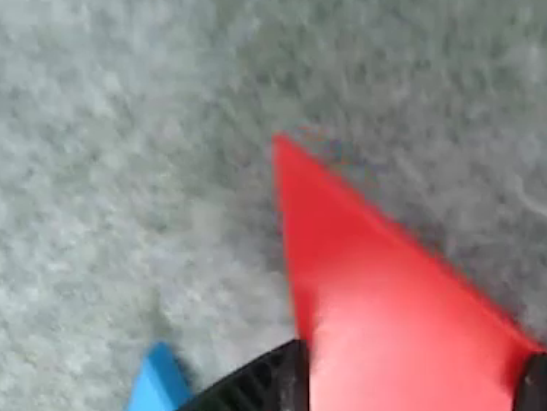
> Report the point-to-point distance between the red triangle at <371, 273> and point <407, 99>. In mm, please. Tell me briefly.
approx 32 millimetres
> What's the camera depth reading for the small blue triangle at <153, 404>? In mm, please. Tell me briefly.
Around 136 millimetres.
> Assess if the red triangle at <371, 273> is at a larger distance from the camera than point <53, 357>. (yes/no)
no
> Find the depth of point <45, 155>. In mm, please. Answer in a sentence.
The depth is 141 millimetres.
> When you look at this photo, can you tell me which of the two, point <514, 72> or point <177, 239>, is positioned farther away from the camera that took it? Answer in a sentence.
Point <177, 239> is the more distant one.
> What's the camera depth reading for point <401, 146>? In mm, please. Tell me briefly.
Roughly 119 millimetres.
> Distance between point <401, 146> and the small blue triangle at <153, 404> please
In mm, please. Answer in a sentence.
I'd say 72 millimetres.
